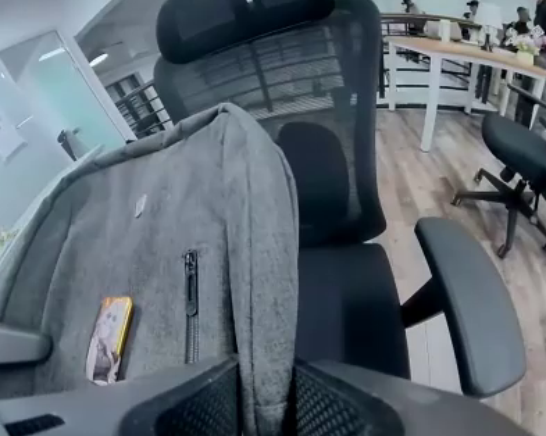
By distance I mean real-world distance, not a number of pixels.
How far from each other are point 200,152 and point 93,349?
0.196 meters

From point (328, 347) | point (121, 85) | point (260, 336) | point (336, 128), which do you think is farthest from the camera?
point (121, 85)

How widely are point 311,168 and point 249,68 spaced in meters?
0.255

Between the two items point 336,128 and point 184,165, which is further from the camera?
point 336,128

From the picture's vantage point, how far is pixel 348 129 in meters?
0.416

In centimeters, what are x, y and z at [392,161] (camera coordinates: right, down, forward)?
(84.9, -42.4, 141.6)

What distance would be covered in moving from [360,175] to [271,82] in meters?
0.270

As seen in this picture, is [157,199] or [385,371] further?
[385,371]

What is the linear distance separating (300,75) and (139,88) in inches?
130.77

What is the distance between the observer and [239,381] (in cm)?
8.7

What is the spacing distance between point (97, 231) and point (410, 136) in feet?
6.897

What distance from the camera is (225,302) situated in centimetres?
12.4

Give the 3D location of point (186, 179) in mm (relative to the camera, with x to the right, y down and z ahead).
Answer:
(-76, -36, 182)

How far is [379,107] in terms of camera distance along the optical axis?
2141 mm

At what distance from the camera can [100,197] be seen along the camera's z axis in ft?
0.686

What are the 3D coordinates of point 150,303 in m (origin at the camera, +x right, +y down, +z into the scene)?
(-0.092, 0.061, 0.134)

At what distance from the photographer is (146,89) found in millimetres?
2645

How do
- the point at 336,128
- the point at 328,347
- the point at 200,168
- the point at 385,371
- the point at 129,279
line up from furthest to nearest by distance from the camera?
the point at 336,128 → the point at 328,347 → the point at 385,371 → the point at 200,168 → the point at 129,279

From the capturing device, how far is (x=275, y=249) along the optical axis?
111mm

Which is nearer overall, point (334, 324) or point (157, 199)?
point (157, 199)

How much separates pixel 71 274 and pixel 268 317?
8.68 inches

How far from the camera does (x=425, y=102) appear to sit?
2.001 m

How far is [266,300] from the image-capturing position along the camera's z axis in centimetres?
10.0
